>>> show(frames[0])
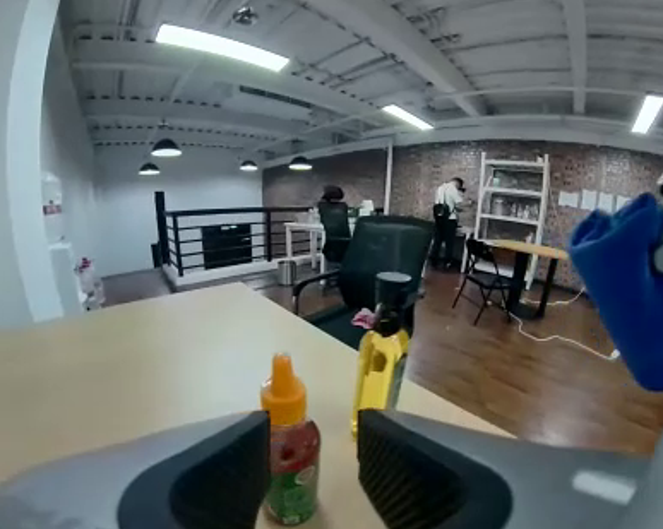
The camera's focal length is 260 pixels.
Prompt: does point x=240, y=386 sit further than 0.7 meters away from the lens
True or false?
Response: False.

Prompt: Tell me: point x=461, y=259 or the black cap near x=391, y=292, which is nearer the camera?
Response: The black cap near x=391, y=292.

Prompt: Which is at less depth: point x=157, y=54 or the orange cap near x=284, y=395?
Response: The orange cap near x=284, y=395.

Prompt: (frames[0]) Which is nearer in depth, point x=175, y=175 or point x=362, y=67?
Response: Point x=362, y=67.

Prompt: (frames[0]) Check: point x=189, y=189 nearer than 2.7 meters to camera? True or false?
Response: False.

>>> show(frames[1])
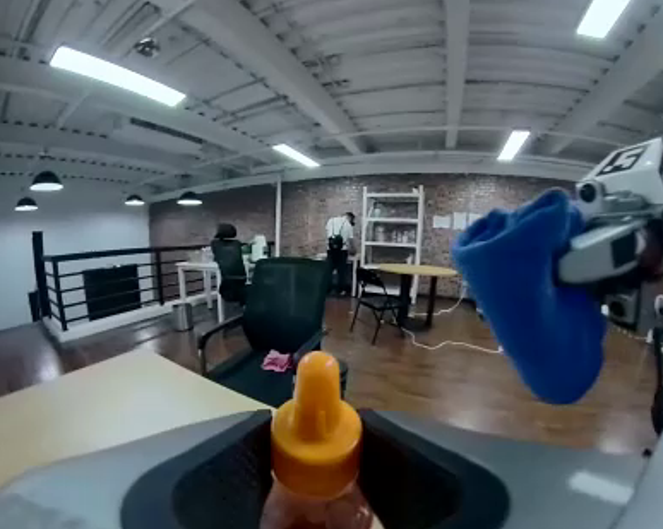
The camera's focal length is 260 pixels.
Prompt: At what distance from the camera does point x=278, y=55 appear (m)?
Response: About 1.97 meters.

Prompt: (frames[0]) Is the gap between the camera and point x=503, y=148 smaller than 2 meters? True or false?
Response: False.

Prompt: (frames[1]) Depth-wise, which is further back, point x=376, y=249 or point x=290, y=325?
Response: Point x=376, y=249.

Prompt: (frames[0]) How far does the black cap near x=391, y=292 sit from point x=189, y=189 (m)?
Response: About 6.32 meters.

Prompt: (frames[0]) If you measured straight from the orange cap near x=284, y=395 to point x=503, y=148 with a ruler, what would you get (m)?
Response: About 5.03 meters.

